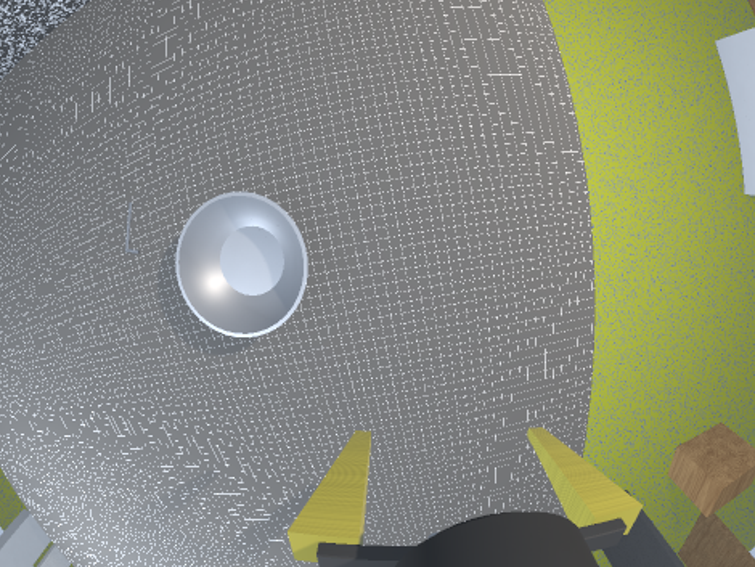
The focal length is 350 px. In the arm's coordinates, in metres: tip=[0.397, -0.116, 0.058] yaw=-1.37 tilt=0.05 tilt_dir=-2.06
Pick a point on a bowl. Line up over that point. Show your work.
Bowl: pixel (241, 264)
Going straight down, the gripper lands at: (420, 338)
Gap right in the picture ≈ -0.149 m
Gap up in the picture ≈ 0.064 m
Picture right, in the arm's axes = (cos(yaw), sin(yaw)) = (cos(-1.37), sin(-1.37)) = (0.199, -0.980)
Picture up, in the arm's axes = (-sin(yaw), cos(yaw)) = (0.980, 0.199)
Move = gap right × picture right + gap up × picture up = -0.149 × (0.199, -0.980) + 0.064 × (0.980, 0.199) = (0.033, 0.159) m
Target = tip + move = (0.397, -0.116) + (0.033, 0.159) = (0.430, 0.043) m
Distance to move = √(0.033² + 0.159²) = 0.162 m
Already lined up (within 0.02 m)? 0.162 ≥ 0.02, so no
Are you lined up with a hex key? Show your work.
Hex key: pixel (129, 232)
Going straight down, the gripper lands at: (420, 338)
Gap right in the picture ≈ -0.271 m
Gap up in the picture ≈ 0.099 m
Picture right, in the arm's axes = (cos(yaw), sin(yaw)) = (cos(-1.37), sin(-1.37)) = (0.199, -0.980)
Picture up, in the arm's axes = (-sin(yaw), cos(yaw)) = (0.980, 0.199)
Move = gap right × picture right + gap up × picture up = -0.271 × (0.199, -0.980) + 0.099 × (0.980, 0.199) = (0.043, 0.285) m
Target = tip + move = (0.397, -0.116) + (0.043, 0.285) = (0.440, 0.169) m
Distance to move = √(0.043² + 0.285²) = 0.288 m
Lined up (within 0.02 m)? 0.288 ≥ 0.02, so no
